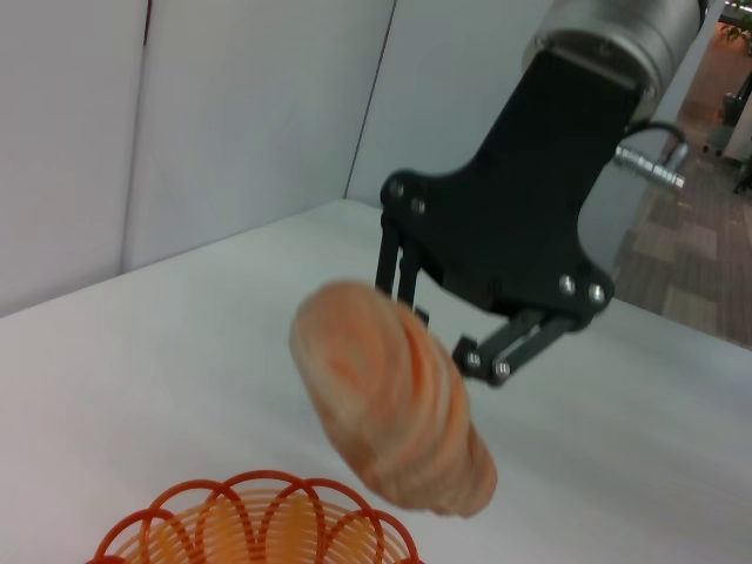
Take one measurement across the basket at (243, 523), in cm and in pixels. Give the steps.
Real size ~ 11.0 cm
Opposite edges: (127, 517), (393, 517)
Size in the image = 393 - 127 = 266 px
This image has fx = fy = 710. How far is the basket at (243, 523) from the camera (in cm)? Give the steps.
Depth = focal length * real size / size in the image = 710 * 11.0 / 266 = 29.4 cm
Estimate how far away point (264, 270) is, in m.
0.63
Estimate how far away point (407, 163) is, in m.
0.85
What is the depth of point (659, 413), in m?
0.57
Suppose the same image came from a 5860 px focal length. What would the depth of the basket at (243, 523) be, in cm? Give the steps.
Depth = focal length * real size / size in the image = 5860 * 11.0 / 266 = 242.3 cm
